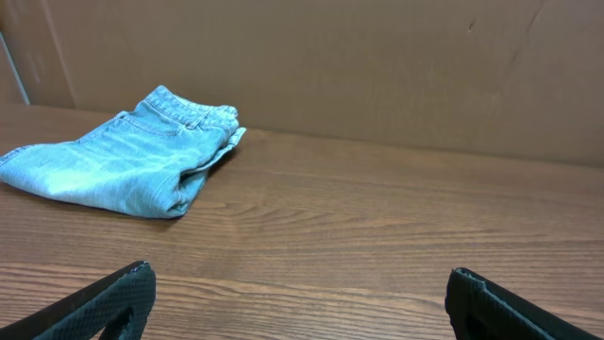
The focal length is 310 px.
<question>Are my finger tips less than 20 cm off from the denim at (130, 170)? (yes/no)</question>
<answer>No</answer>
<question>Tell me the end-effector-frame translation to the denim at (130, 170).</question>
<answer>21.2 cm left, 9.2 cm down, 26.5 cm forward</answer>
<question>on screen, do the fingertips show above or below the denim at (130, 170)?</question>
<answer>Below</answer>
